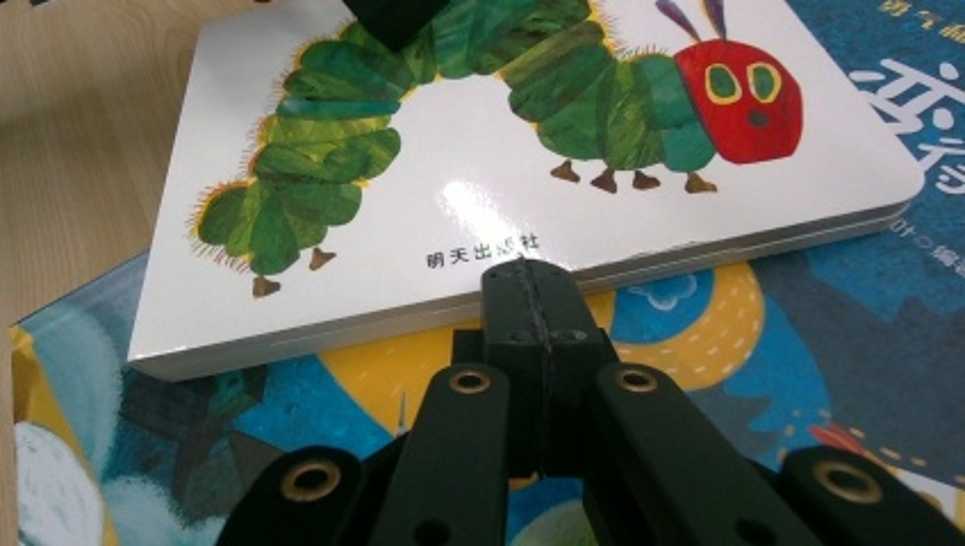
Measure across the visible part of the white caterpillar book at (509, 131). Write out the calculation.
True span ≈ 16.0 cm
Edge pixels: (162, 204), (833, 64)
Apparent span = √((833 - 162)² + (204 - 64)²) = 685 px
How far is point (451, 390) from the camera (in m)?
0.065
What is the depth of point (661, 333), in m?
0.108
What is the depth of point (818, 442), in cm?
9.2
